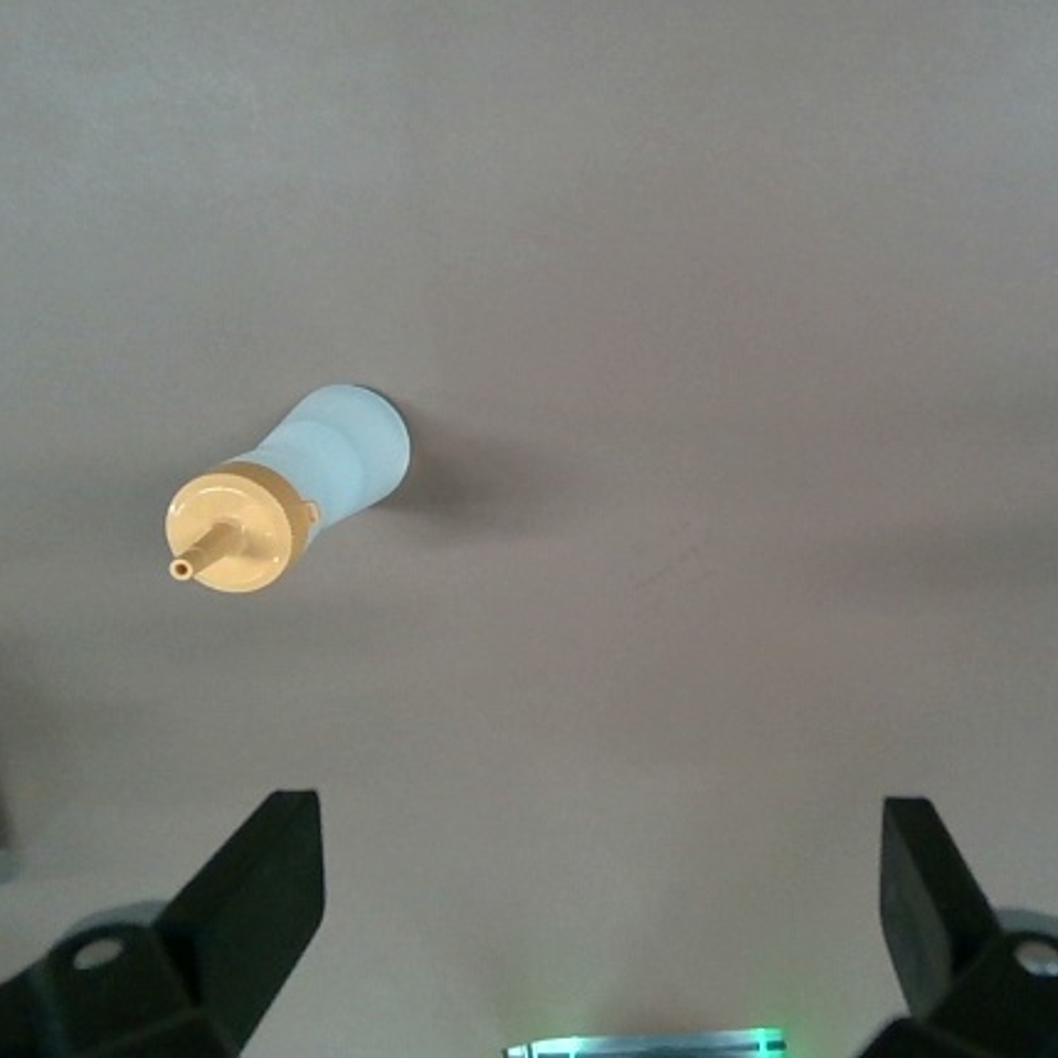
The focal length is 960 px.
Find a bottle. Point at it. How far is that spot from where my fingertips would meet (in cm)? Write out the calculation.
Where the fingertips would meet: at (609, 817), depth ≈ 16.4 cm
Bottle: at (240, 521), depth ≈ 39.0 cm
Ahead = object depth - fingertip depth = 39.0 - 16.4 = 22.6 cm
Right of the fingertips ≈ -16.6 cm
Down from the fingertips ≈ -3.9 cm
Total distance = sqrt(ahead^2 + right^2 + down^2) = sqrt(22.6^2 + (-16.6)^2 + (-3.9)^2) = 28.3 cm
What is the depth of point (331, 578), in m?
0.562
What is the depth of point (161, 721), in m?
0.590
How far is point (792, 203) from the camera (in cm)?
50.3
